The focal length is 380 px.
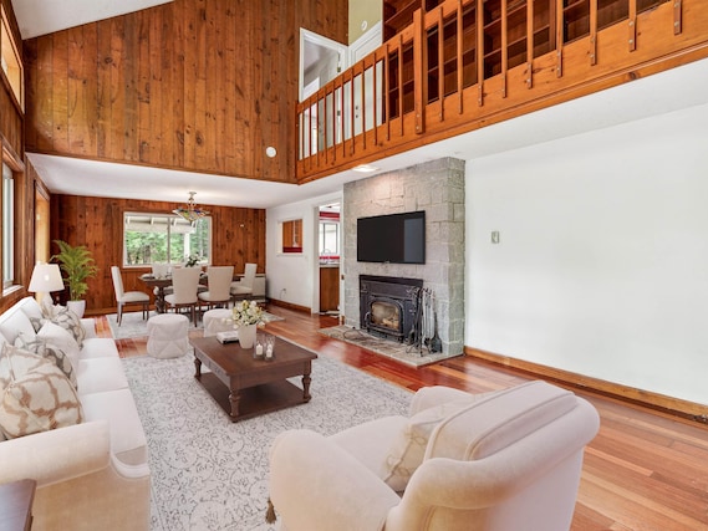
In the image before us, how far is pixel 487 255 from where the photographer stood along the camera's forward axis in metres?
4.25

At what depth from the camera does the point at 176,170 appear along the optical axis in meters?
4.84

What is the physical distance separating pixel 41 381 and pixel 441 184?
3855 mm

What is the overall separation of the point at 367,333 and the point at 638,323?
10.4 ft

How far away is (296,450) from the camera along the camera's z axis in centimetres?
123

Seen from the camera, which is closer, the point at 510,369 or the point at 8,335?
the point at 8,335

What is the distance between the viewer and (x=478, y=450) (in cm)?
84

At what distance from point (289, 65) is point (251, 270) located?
150 inches

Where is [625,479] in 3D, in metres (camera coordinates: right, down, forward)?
(1.46, 1.15, 2.05)

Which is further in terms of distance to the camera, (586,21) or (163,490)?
(586,21)

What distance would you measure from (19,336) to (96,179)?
168 inches

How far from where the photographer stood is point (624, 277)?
316cm

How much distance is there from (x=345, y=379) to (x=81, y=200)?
6.49 meters

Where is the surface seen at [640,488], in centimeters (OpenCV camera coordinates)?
(148, 116, 198)

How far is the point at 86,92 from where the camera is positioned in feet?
13.8

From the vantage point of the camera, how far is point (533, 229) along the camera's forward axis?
3.79 m

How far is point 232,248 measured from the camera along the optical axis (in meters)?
8.70

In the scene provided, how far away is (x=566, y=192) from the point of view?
11.5ft

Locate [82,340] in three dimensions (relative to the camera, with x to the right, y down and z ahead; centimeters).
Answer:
(-230, 63, 326)

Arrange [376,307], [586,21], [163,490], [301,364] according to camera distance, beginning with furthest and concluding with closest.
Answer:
[376,307], [586,21], [301,364], [163,490]

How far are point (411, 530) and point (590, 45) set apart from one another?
3017 mm

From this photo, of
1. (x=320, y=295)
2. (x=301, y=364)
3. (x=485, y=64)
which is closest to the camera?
(x=301, y=364)

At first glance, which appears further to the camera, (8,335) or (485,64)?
(485,64)
